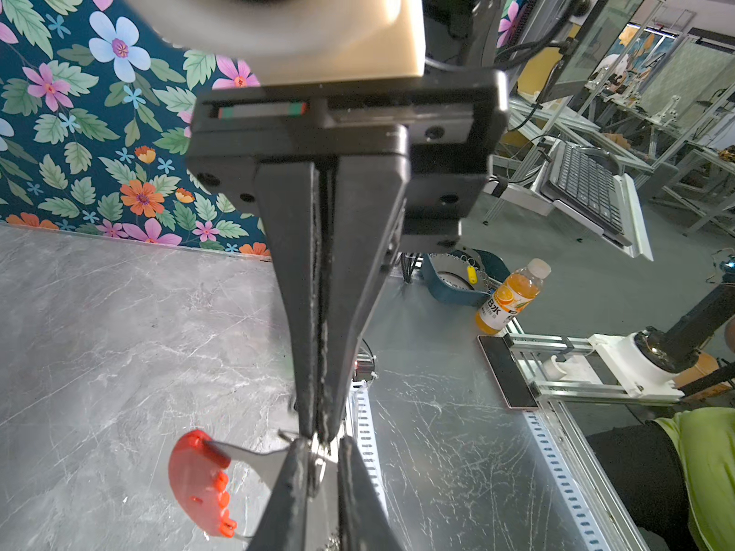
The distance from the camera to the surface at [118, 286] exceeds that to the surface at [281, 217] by four hundred forty-four millimetres.
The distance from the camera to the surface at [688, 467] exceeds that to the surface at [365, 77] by six hundred forty-six millimetres.
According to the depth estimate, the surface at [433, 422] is five hundred ninety-two millimetres from the camera.
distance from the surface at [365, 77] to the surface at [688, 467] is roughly one thousand twenty-two millimetres
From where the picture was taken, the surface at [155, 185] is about six hundred seven millimetres away.
